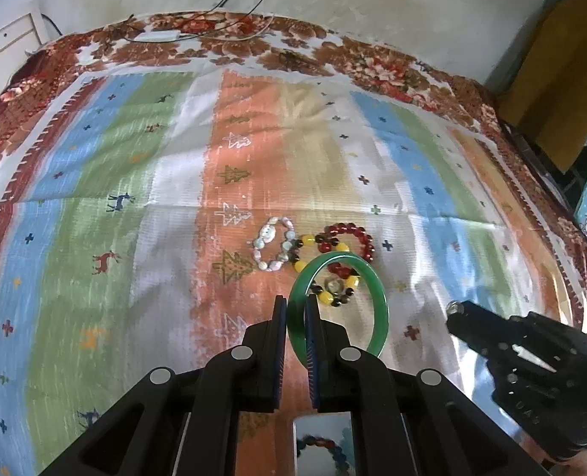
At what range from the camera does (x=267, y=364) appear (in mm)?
74

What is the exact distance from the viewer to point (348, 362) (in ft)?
0.23

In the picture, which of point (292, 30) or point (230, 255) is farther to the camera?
point (292, 30)

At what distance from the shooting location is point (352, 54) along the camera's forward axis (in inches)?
27.64

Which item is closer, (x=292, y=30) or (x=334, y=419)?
(x=334, y=419)

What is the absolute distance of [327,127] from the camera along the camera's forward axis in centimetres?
44.9

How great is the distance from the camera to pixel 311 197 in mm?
340

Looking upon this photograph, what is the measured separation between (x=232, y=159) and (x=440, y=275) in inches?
13.10

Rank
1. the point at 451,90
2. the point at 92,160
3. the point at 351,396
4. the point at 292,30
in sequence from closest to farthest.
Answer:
the point at 351,396 < the point at 92,160 < the point at 292,30 < the point at 451,90

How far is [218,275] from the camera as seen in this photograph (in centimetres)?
25.2

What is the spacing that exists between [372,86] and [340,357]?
0.78 m

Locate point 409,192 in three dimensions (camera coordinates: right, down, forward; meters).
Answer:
(0.191, -0.075, 0.397)

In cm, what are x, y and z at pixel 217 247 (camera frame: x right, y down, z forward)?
(-8.1, 1.0, 26.9)

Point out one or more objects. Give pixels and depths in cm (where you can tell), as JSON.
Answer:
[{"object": "striped cloth", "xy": [77, 257], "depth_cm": 21.3}, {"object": "green bangle", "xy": [380, 300]}]

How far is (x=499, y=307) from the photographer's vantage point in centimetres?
32.0

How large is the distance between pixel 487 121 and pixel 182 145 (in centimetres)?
113.7

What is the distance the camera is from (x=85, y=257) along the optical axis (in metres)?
0.22

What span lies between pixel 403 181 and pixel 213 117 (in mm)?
339
